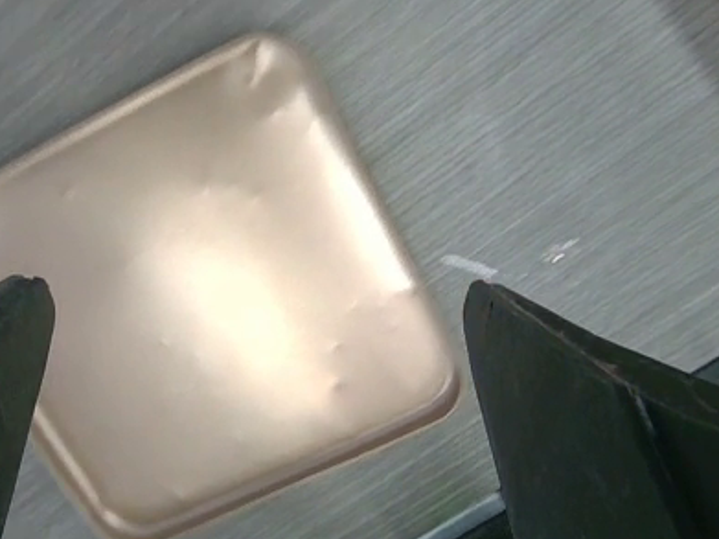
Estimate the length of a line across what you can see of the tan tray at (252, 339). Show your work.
True size ~ 18.8 cm
Opposite edges: (95, 117), (279, 486)
Apparent size = sqrt((279 - 95)**2 + (486 - 117)**2) = 412 px
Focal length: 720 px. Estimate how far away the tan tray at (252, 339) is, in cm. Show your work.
Distance from the camera = focal length * true size / apparent size = 720 * 18.8 / 412 = 32.9 cm
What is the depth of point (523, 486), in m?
0.118
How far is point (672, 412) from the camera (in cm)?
7.8
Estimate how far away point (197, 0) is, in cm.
28.9
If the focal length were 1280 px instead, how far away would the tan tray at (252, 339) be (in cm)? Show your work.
Distance from the camera = focal length * true size / apparent size = 1280 * 18.8 / 412 = 58.4 cm
